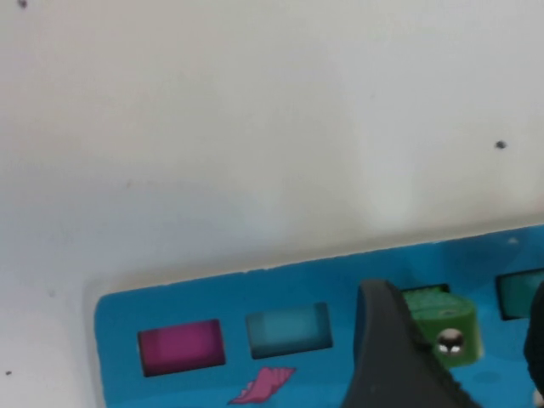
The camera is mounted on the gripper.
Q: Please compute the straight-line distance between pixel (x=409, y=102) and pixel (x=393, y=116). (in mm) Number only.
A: 7
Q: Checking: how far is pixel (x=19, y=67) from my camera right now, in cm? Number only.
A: 17.2
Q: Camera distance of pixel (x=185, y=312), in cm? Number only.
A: 16.3
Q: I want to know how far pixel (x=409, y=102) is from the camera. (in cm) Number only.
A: 17.8
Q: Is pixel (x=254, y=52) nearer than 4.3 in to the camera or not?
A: No
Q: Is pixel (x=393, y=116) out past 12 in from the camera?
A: No
